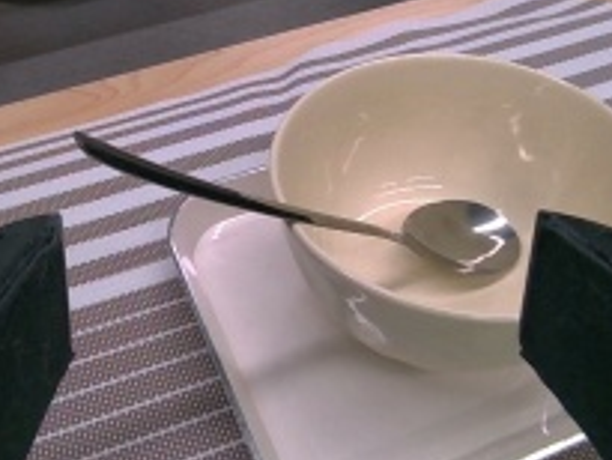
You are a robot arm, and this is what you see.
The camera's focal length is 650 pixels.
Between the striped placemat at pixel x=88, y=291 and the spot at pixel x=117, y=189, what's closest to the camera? the striped placemat at pixel x=88, y=291
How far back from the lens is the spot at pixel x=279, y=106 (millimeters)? 338 millimeters
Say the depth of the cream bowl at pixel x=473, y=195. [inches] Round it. 11 inches
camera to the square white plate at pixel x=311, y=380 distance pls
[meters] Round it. 0.23 meters
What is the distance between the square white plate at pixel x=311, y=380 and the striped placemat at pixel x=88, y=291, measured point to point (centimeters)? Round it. 10 centimeters
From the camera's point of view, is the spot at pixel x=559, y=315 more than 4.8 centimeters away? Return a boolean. true
